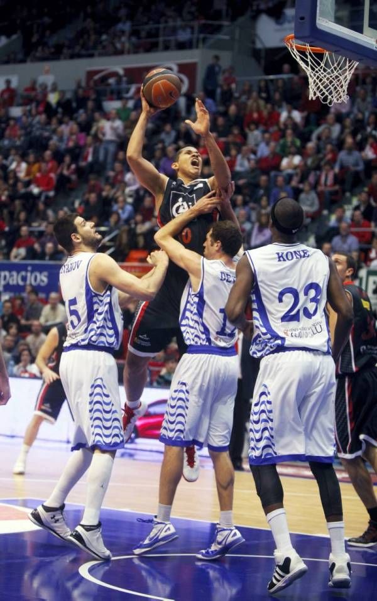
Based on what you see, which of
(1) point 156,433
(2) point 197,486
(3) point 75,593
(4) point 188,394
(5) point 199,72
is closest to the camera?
(3) point 75,593

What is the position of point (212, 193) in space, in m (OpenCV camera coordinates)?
(0.17, -0.75, 6.45)

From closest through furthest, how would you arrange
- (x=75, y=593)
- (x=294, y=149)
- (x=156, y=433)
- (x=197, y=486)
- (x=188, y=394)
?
(x=75, y=593)
(x=188, y=394)
(x=197, y=486)
(x=156, y=433)
(x=294, y=149)

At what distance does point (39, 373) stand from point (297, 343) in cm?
913

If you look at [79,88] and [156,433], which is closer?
[156,433]

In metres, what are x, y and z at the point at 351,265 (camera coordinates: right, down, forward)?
(1.27, -0.27, 7.18)

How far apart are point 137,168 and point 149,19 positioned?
18.9 m

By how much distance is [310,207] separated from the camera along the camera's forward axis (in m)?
16.2

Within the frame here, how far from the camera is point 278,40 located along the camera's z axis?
74.4 ft

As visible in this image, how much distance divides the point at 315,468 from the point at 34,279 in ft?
39.9

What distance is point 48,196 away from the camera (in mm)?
20797

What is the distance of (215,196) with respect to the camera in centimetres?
652

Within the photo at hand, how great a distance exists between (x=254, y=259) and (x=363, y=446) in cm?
227

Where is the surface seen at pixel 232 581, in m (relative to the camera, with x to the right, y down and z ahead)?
(0.26, 1.65, 5.39)

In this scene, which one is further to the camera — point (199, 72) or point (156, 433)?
point (199, 72)

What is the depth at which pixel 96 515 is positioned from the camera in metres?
5.80

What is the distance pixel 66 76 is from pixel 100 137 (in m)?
4.79

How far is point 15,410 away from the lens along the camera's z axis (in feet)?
45.3

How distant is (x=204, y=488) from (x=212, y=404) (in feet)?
12.4

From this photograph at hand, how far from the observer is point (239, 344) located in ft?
38.3

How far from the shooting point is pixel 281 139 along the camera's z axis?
17766 millimetres

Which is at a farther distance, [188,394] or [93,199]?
[93,199]

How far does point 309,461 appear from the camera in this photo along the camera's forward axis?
5348 mm
